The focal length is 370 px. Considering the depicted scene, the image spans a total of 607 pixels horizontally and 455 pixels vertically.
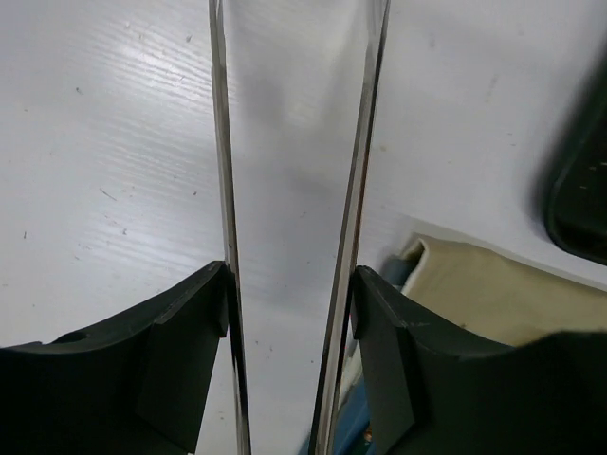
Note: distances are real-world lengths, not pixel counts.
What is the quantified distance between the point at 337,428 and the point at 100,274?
0.207 metres

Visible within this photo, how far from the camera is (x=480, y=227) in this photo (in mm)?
246

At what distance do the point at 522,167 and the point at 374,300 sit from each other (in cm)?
18.6

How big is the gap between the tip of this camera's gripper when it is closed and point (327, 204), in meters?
0.089

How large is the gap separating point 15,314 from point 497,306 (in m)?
0.319

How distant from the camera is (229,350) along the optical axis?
25.9 centimetres

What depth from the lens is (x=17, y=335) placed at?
0.775 feet

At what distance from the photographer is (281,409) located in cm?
28.1

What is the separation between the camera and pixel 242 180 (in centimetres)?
21.8

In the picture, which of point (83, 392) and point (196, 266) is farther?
point (196, 266)

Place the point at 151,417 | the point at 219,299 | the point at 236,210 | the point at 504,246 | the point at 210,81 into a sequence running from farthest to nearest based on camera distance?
the point at 504,246, the point at 236,210, the point at 210,81, the point at 219,299, the point at 151,417

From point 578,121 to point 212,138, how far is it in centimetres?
22.2

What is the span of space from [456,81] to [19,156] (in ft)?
0.811

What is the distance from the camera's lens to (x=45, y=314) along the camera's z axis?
0.233 m

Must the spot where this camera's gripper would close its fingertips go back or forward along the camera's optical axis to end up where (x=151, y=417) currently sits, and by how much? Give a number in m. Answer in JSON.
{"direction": "back", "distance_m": 0.070}

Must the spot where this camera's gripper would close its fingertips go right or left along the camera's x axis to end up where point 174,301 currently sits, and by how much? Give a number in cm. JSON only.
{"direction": "left", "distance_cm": 2.9}

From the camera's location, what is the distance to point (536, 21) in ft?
0.677

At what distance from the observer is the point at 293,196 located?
22.5cm

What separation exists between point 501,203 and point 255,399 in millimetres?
221

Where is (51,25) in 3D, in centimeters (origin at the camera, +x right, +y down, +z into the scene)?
(-12.4, -10.2, 18.2)

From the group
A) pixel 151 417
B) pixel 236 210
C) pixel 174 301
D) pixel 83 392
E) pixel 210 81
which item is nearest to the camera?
pixel 83 392

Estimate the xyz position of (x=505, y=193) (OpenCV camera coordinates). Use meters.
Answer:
(0.131, -0.024, 0.240)

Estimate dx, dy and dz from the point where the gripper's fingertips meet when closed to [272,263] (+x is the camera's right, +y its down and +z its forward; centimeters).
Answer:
(-1.4, 0.4, 8.9)

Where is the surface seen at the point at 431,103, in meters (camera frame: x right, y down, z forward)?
(0.074, -0.074, 0.216)

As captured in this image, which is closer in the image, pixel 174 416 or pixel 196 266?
pixel 174 416

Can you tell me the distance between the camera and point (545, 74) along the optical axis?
217mm

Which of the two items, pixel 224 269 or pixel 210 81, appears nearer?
pixel 224 269
